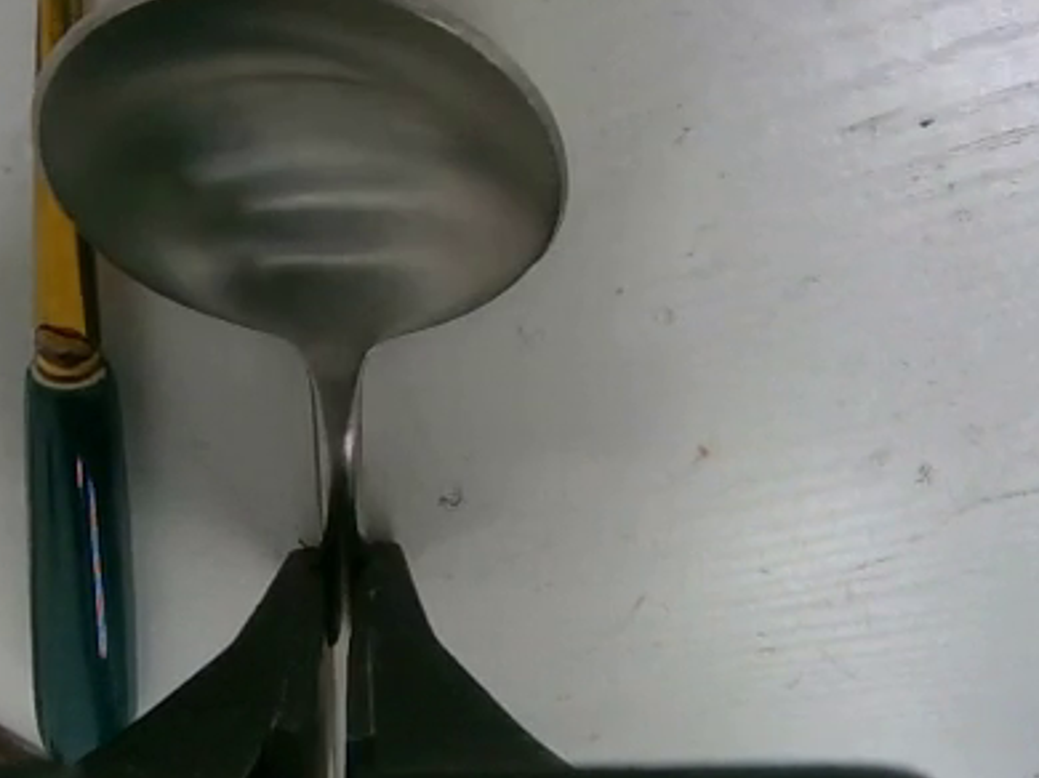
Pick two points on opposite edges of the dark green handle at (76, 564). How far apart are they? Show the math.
Real span ≈ 1.3 cm
Edge pixels: (30, 566), (128, 563)
Apparent span = √((128 − 30)² + (566 − 563)²) = 98 px
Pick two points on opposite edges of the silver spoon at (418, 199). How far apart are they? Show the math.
Real span ≈ 4.0 cm
Edge pixels: (226, 319), (550, 117)
Apparent span = √((550 − 226)² + (319 − 117)²) = 382 px
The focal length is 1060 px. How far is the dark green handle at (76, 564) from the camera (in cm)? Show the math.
Distance = focal length × real span / apparent span = 1060 × 1.3 / 98 = 14.1 cm
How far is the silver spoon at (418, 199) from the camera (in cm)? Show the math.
Distance = focal length × real span / apparent span = 1060 × 4.0 / 382 = 11.1 cm
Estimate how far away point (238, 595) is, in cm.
15.7
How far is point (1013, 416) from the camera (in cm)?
12.3
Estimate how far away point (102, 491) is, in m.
0.14
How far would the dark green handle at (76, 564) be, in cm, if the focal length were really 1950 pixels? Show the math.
Distance = focal length × real span / apparent span = 1950 × 1.3 / 98 = 25.9 cm
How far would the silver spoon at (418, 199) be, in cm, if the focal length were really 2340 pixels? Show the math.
Distance = focal length × real span / apparent span = 2340 × 4.0 / 382 = 24.5 cm
